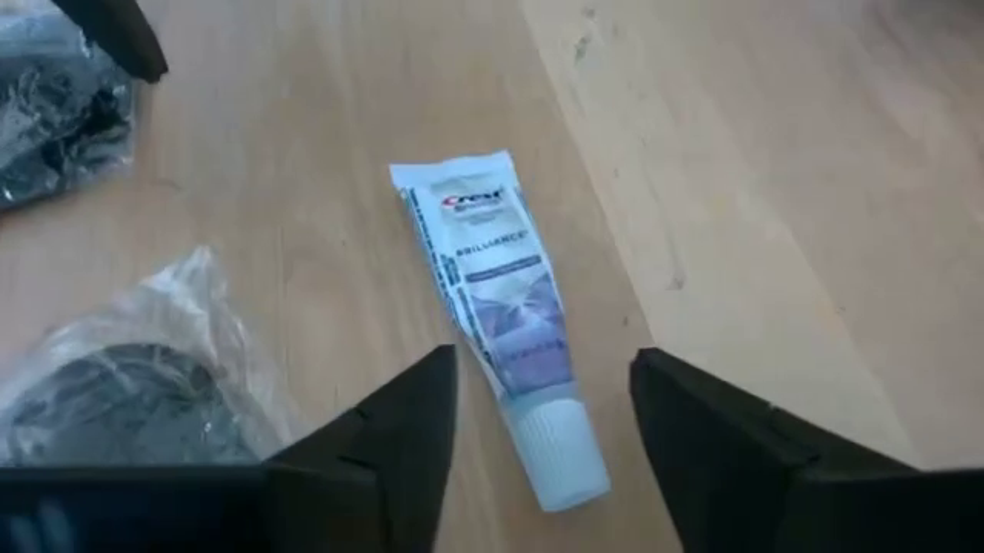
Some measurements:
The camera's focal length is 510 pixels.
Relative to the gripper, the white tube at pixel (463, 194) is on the left.
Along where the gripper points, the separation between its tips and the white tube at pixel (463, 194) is 4 cm.
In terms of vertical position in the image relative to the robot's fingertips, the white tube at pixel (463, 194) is further up.
